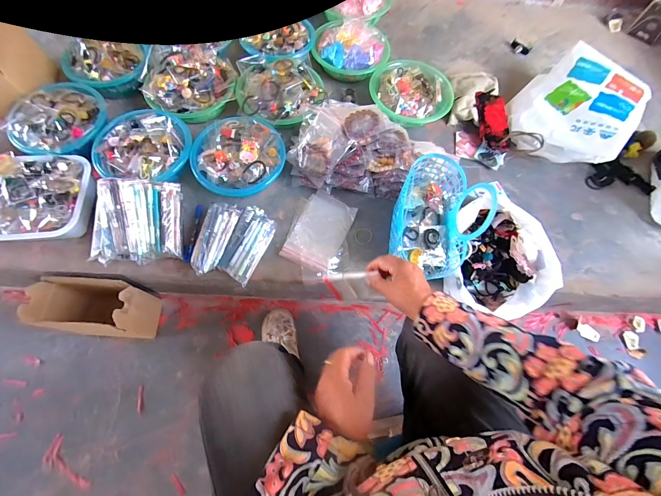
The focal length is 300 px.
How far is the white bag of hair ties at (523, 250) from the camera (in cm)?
67.4
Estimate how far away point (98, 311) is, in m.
0.68
